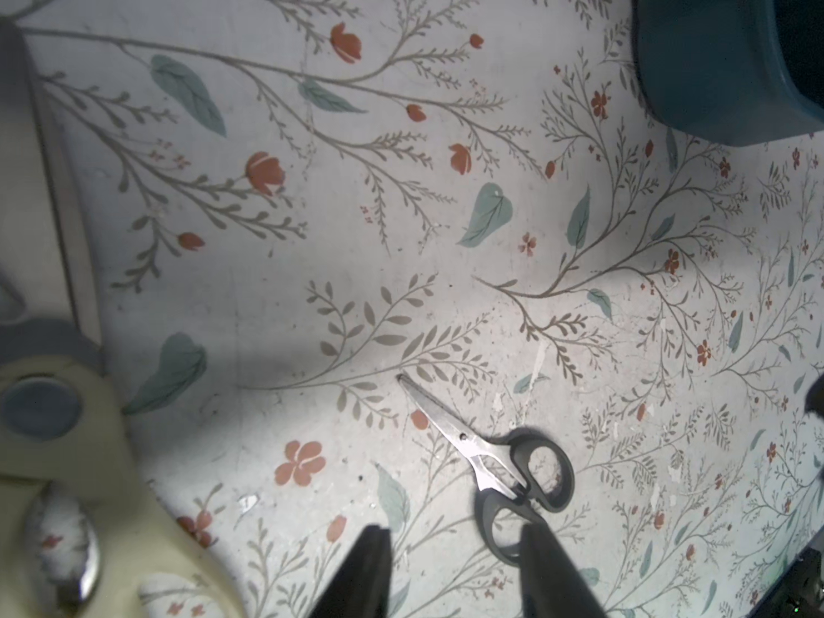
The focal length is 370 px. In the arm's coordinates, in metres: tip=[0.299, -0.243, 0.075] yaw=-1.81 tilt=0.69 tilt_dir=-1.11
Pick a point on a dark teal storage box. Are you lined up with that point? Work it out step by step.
Dark teal storage box: pixel (757, 71)
Going straight down, the gripper lands at: (368, 462)
Offset right in the image ≈ 0.157 m
Offset up in the image ≈ 0.154 m
Image right, in the arm's axes = (cos(yaw), sin(yaw)) = (cos(-1.81), sin(-1.81)) = (-0.237, -0.972)
Image up, in the arm's axes = (-sin(yaw), cos(yaw)) = (0.972, -0.237)
Move = offset right × image right + offset up × image up = 0.157 × (-0.237, -0.972) + 0.154 × (0.972, -0.237) = (0.112, -0.189) m
New position = tip + move = (0.299, -0.243) + (0.112, -0.189) = (0.411, -0.432) m
Distance to move = √(0.112² + (-0.189)²) = 0.220 m
Lined up (within 0.02 m)? 0.220 ≥ 0.02, so no
